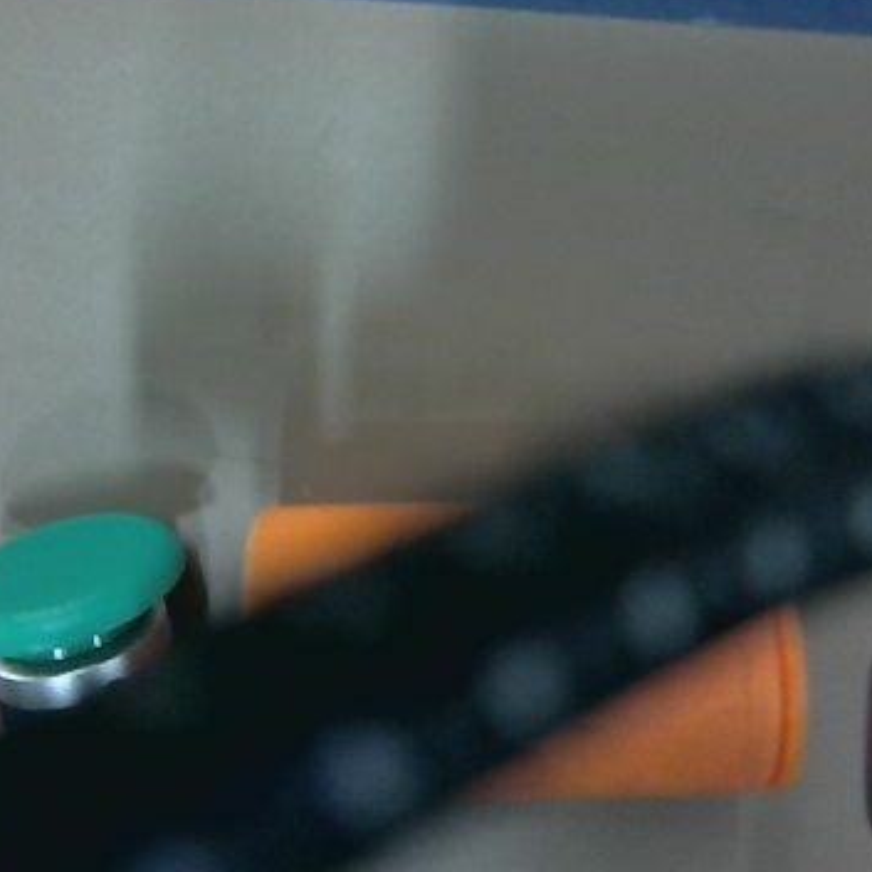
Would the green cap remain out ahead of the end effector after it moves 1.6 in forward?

no

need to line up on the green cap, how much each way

About 2.6 in left and 0.3 in up.

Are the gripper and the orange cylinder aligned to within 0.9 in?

no

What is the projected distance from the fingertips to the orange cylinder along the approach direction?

0.4 in along the approach axis.

